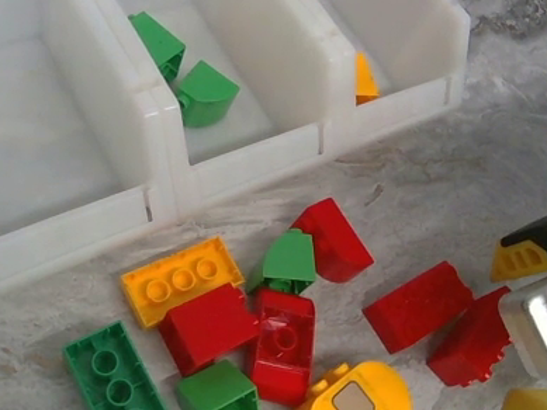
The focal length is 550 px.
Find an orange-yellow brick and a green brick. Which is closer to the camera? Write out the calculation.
Orange-yellow brick: pixel (163, 285), depth ≈ 30.8 cm
Green brick: pixel (123, 399), depth ≈ 26.9 cm
Depths: 26.9 < 30.8
Closer: green brick
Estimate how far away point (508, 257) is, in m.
0.326
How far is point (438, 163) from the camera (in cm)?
41.4
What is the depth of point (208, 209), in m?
0.346
